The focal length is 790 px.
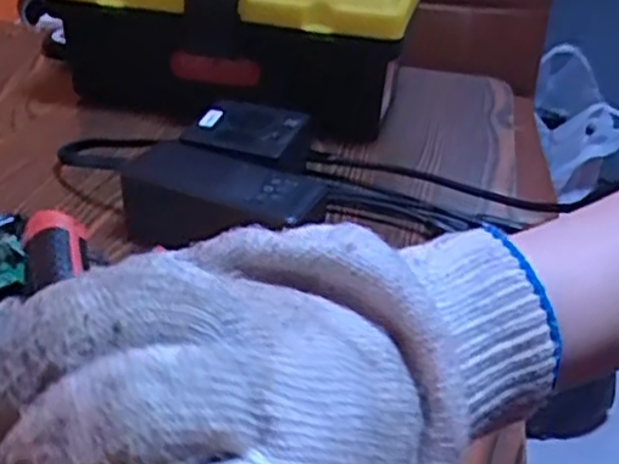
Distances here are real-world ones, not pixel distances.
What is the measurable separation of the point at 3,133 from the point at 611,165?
1291mm

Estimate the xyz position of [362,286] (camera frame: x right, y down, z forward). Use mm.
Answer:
(14, 14, 204)

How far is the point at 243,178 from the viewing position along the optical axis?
1.684ft

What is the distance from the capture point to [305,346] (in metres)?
0.181

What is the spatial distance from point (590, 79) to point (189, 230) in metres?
1.332

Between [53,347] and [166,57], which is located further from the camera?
[166,57]

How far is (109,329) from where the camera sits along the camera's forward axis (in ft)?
0.542

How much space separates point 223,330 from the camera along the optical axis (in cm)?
17.7

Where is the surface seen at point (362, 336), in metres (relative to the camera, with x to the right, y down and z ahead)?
(0.013, 0.026, 0.197)

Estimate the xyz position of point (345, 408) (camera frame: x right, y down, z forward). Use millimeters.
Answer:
(8, 39, 178)

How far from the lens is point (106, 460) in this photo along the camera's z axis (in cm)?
15.0

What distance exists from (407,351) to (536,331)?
0.161 feet

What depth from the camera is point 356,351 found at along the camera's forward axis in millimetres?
191

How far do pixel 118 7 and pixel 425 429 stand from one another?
530mm

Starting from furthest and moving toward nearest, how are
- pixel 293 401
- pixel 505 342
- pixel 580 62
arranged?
pixel 580 62, pixel 505 342, pixel 293 401

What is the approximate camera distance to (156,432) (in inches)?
5.99

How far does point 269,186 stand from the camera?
51.0 cm

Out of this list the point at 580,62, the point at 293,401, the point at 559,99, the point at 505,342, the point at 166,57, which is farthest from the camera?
the point at 559,99

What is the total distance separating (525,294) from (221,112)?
388mm

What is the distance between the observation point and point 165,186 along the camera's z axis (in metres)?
0.512

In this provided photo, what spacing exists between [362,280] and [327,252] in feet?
0.038

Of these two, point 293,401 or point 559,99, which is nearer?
point 293,401

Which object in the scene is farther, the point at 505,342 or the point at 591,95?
the point at 591,95
